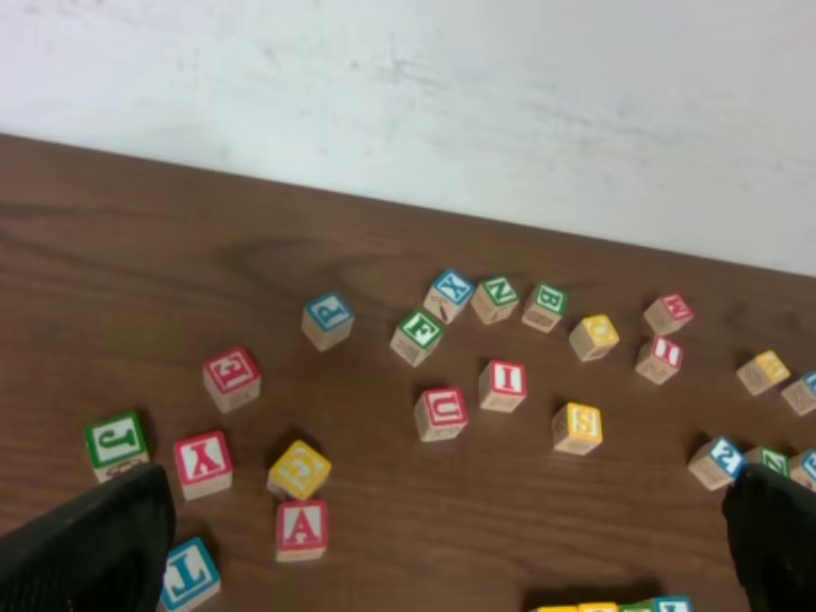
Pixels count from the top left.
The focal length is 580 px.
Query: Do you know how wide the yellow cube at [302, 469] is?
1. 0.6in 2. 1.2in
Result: 2.
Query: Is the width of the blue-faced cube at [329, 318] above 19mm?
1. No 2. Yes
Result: 2.
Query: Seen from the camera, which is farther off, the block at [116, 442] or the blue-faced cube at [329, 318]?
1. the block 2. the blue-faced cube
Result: 2.
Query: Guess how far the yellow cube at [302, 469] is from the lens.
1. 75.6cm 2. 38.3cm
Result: 2.
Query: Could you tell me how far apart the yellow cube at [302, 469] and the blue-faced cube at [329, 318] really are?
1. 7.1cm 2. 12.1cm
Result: 2.
